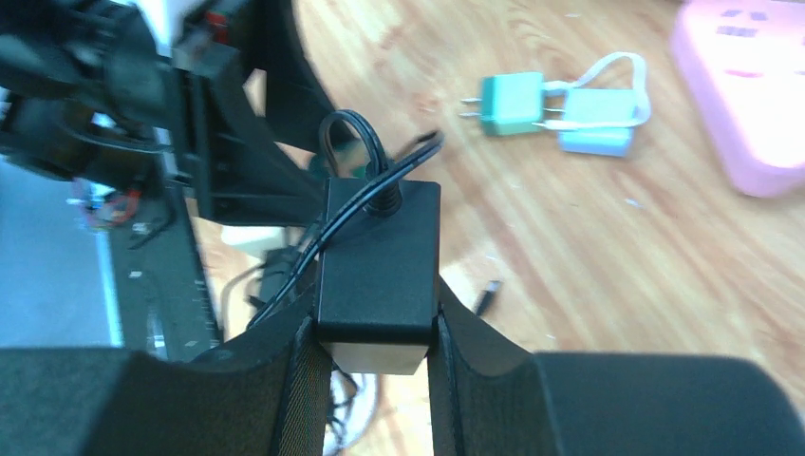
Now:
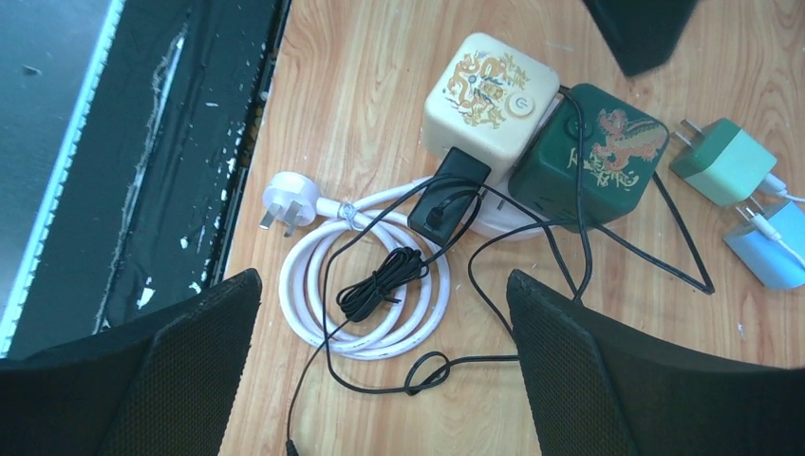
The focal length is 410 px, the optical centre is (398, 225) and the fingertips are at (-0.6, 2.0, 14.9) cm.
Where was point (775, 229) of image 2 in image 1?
[569, 121]
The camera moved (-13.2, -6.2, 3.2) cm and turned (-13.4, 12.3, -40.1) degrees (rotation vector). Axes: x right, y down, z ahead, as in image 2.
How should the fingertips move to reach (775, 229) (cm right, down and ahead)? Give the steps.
In image 1: (569, 121)
Lens distortion: small
Without the rotation = (569, 121) rotated by (13.4, -12.3, 40.1) degrees = (542, 139)
Shift in x = 542 - 775 = -233 px
Pixels from centre = 542 - 398 = 144 px
Depth = (focal length * move right - pixels from centre * move ahead) / shift = (410 * (-13.2) - 144 * 3.2) / (-233) = (-5412 - 460.8) / (-233) = -5872.8 / (-233) = 25.2 cm
Right of the camera: about 23.4 cm
Down from the camera: about 0.2 cm
Offset = (right, down, depth) - fingertips = (23.4, 0.2, 25.2) - (-0.6, 2.0, 14.9) = (24.0, -1.8, 10.3) cm
Would the fingertips close on that exact spot? no
